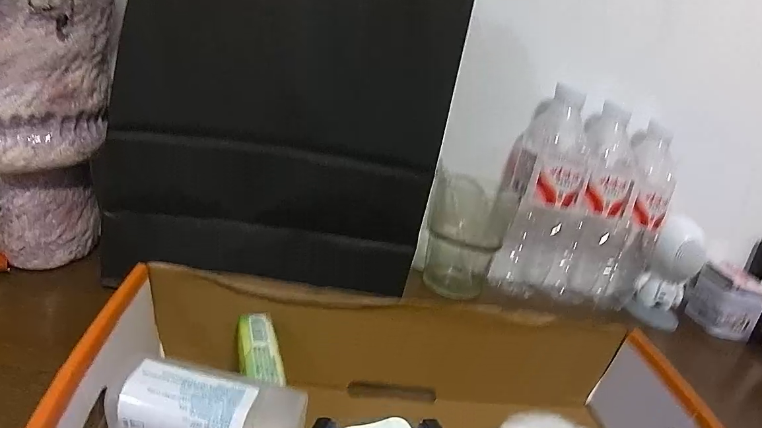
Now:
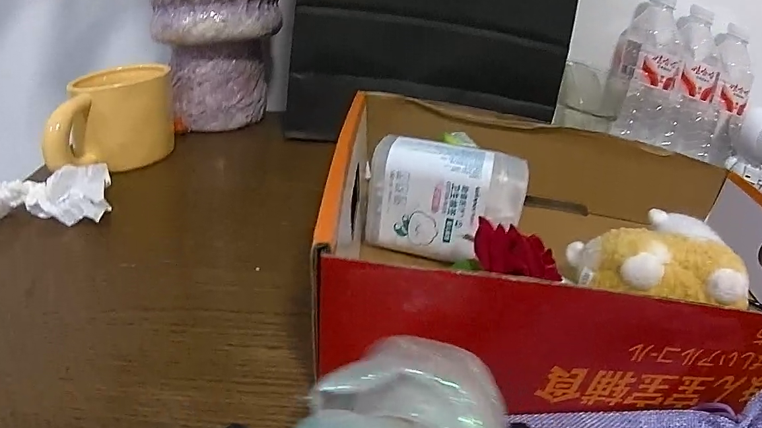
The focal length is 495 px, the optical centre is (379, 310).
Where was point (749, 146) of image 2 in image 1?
[664, 263]
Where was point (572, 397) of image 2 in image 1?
out of view
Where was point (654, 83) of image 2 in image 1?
[550, 201]
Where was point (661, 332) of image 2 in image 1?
out of view
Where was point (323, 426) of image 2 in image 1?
out of view
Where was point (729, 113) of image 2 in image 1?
[643, 227]
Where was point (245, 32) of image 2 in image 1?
[57, 160]
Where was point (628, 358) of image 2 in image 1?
out of view
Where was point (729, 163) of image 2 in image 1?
[639, 284]
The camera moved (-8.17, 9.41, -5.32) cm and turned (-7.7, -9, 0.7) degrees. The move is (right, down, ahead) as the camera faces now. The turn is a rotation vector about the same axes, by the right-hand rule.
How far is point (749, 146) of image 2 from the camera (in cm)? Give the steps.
Match in image 1: (664, 263)
Lens distortion: too large to triangulate
Estimated depth: about 49.5 cm
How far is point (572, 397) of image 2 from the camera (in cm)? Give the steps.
Match in image 1: out of view, so can't triangulate
Estimated depth: about 18.8 cm
